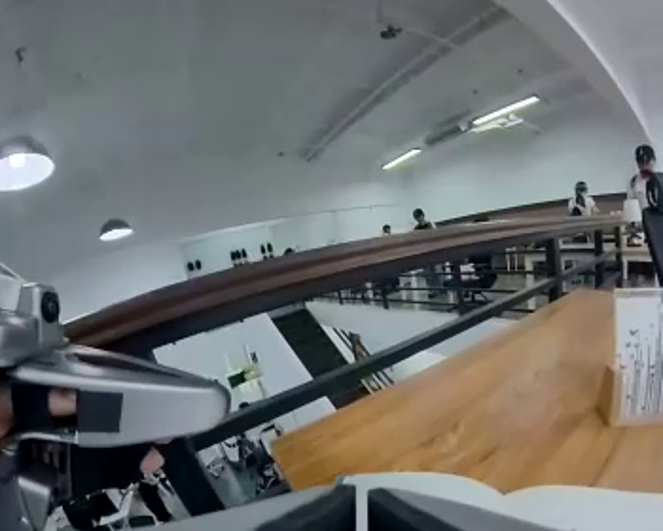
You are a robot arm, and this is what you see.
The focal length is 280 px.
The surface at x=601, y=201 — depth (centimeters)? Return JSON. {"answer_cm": 366.0}
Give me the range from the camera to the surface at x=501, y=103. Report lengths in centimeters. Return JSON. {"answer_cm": 435.9}
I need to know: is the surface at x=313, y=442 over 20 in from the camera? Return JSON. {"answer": false}
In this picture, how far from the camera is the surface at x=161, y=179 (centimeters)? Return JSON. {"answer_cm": 478.4}
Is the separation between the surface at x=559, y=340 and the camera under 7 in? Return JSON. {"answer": false}
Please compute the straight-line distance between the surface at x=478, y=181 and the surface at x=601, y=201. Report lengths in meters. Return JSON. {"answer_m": 2.337}
